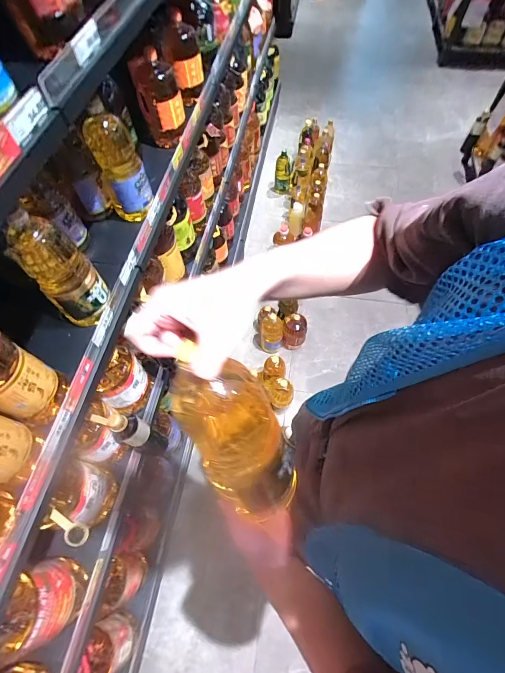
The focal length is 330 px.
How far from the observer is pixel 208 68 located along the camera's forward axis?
1.257 metres

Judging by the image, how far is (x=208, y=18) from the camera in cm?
129.2

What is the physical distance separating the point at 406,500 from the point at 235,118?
1923 mm

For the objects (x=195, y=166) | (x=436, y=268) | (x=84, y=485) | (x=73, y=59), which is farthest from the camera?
(x=195, y=166)

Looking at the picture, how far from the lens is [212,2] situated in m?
1.348

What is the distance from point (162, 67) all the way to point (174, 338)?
39.58 inches

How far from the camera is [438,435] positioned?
0.249 meters

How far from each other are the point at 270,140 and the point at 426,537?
2745 millimetres

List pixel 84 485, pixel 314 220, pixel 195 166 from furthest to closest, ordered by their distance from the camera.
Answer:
pixel 314 220 → pixel 195 166 → pixel 84 485

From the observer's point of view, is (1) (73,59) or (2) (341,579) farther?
(1) (73,59)

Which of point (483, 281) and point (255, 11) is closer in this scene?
point (483, 281)

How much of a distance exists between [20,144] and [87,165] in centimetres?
38.3

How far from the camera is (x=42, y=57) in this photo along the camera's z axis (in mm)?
601

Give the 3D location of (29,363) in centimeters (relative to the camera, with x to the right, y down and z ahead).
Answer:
(-37.9, 4.5, 56.6)

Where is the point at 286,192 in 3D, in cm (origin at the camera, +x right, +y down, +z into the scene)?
(22.9, -97.3, 224.4)

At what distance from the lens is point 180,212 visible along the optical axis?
118.4 centimetres

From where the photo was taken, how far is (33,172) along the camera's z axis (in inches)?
27.33

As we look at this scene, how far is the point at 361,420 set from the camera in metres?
0.374

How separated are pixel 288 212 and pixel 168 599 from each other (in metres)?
2.075

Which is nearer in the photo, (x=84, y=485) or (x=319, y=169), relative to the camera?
(x=84, y=485)

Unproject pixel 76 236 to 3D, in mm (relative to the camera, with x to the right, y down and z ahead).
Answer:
(-444, -252, 839)

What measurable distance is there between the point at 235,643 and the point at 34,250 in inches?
55.07

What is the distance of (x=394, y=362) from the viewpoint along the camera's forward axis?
11.53 inches
